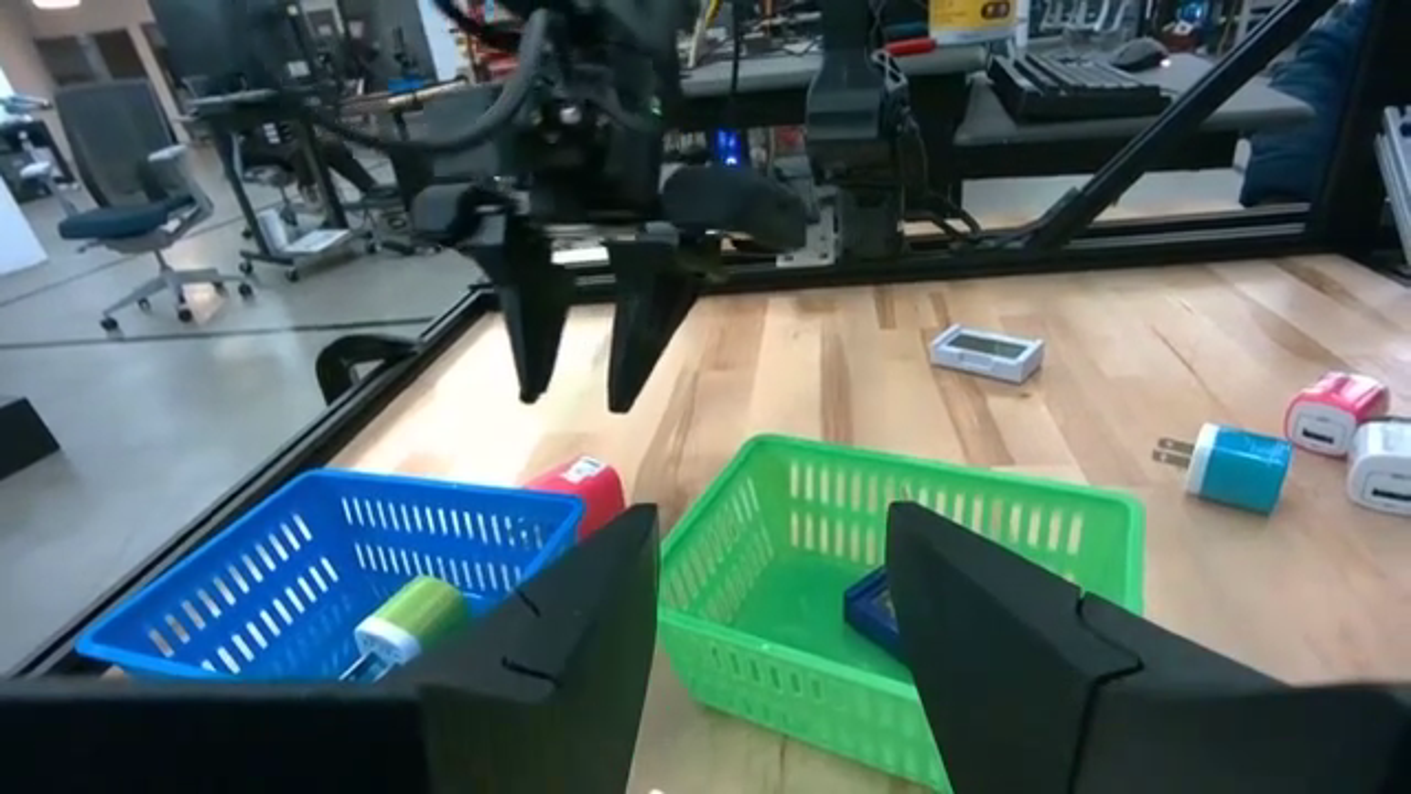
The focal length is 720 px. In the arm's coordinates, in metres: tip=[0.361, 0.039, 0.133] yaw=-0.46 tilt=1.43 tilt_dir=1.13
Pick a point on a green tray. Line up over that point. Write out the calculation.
Green tray: pixel (777, 541)
Where the gripper would land: below the image
Error right in the image ≈ 0.001 m
Error up in the image ≈ 0.164 m
Image right, in the arm's axes = (cos(yaw), sin(yaw)) = (cos(-0.46), sin(-0.46)) = (0.896, -0.444)
Image up, in the arm's axes = (-sin(yaw), cos(yaw)) = (0.444, 0.896)
Move = error right × image right + error up × image up = 0.001 × (0.896, -0.444) + 0.164 × (0.444, 0.896) = (0.074, 0.147) m
Goal = tip + move = (0.361, 0.039) + (0.074, 0.147) = (0.435, 0.186) m
Length of the move = √(0.074² + 0.147²) = 0.165 m
Lined up before moving (within 0.02 m)? 0.165 ≥ 0.02, so no
